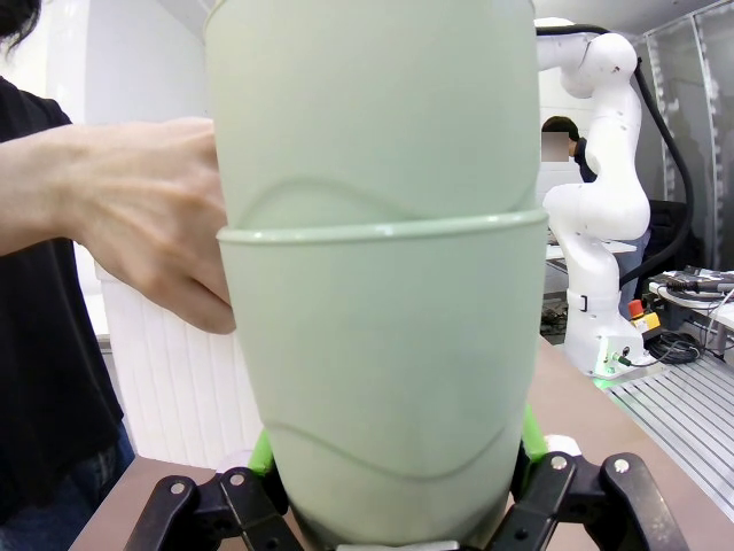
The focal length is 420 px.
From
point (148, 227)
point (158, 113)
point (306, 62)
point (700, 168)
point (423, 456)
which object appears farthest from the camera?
point (700, 168)

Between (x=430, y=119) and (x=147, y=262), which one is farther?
(x=147, y=262)

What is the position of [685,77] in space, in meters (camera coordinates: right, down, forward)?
(2.754, -1.806, 2.542)

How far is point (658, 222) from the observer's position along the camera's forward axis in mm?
2567

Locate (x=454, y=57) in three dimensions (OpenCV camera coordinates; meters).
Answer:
(0.014, -0.037, 0.060)

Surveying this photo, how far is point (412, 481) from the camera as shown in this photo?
8.3 cm

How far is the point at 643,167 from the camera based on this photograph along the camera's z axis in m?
3.448

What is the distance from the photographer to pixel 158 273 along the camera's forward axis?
6.41 inches

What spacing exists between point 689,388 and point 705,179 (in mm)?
3135

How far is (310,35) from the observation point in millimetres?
59

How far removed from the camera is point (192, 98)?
2889 millimetres

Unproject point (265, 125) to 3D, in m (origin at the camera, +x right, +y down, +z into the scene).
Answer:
(-0.018, -0.027, 0.067)

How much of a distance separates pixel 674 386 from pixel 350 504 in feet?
2.936

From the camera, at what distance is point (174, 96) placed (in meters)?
2.534

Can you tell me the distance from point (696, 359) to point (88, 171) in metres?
1.120

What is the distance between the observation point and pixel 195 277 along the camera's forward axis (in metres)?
0.168

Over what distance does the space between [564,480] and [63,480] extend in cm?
58.8

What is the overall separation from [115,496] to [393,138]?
1.561ft

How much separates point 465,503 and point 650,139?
441.3 cm

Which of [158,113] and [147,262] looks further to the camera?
[158,113]

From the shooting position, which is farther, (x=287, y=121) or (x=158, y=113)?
(x=158, y=113)

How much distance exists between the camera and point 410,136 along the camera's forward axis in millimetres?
64

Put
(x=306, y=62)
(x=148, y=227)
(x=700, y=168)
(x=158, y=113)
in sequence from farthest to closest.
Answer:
(x=700, y=168) > (x=158, y=113) > (x=148, y=227) > (x=306, y=62)
